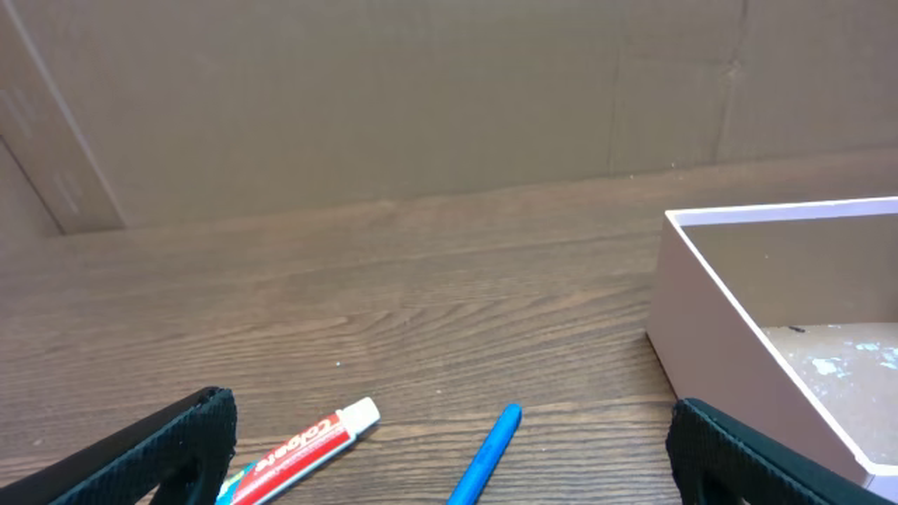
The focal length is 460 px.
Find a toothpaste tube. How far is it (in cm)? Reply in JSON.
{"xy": [267, 477], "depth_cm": 25.8}
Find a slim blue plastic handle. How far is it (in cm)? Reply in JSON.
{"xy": [481, 467], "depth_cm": 25.2}
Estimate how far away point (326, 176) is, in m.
0.598
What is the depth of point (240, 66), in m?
0.522
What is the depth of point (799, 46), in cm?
54.0
